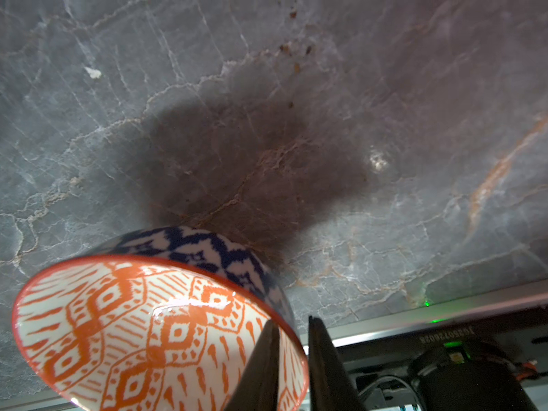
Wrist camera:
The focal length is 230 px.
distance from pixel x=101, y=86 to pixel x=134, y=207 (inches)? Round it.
2 in

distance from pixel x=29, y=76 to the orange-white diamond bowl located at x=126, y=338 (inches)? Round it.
5 in

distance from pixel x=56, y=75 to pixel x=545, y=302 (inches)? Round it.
12 in

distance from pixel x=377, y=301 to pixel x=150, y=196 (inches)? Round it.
6 in

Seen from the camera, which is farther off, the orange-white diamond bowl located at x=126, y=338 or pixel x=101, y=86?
The orange-white diamond bowl located at x=126, y=338

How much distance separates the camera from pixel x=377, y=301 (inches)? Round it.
6 in

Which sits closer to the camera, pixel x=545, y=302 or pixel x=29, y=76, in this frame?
Pixel x=29, y=76

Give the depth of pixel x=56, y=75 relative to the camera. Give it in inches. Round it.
4 in

